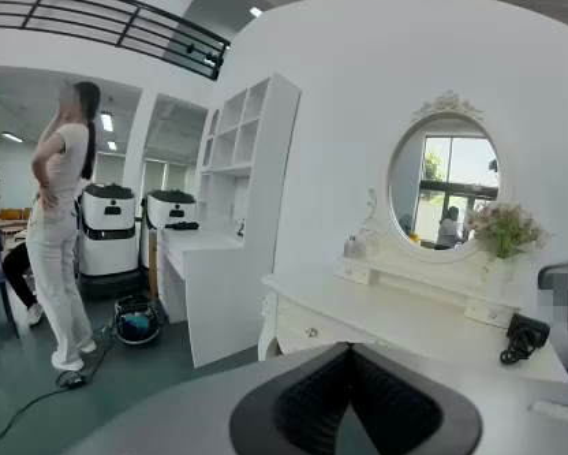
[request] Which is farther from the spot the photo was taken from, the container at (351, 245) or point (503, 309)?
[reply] Ranking the container at (351, 245) and point (503, 309) by depth, the farther comes out as the container at (351, 245).
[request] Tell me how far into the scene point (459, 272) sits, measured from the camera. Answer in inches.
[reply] Measured from the camera, point (459, 272) is 22.1 in away.
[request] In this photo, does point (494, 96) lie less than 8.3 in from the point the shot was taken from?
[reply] No
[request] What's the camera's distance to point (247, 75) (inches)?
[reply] In camera coordinates, point (247, 75) has a depth of 79.8 in.
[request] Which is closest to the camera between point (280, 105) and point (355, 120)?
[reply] Of point (355, 120) and point (280, 105), the one nearer the lens is point (355, 120).
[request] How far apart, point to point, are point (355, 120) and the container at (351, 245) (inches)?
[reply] Measured point to point, point (355, 120) and the container at (351, 245) are 27.0 in apart.
